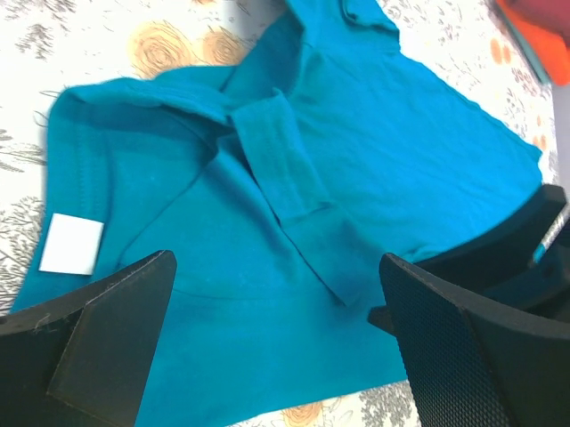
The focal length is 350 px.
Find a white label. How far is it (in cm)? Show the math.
Position in the image: (71, 243)
Edges: (65, 273), (77, 217)
Size in pixels = √((77 − 65)² + (273 − 217)²) = 57 px
True size ≈ 2.7 cm
Depth = focal length × true size / size in pixels = 350 × 2.7 / 57 = 16.6 cm
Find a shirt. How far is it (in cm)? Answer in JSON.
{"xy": [356, 151], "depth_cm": 28.7}
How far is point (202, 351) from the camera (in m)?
0.198
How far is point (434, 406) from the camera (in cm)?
9.7
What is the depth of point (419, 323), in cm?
10.7
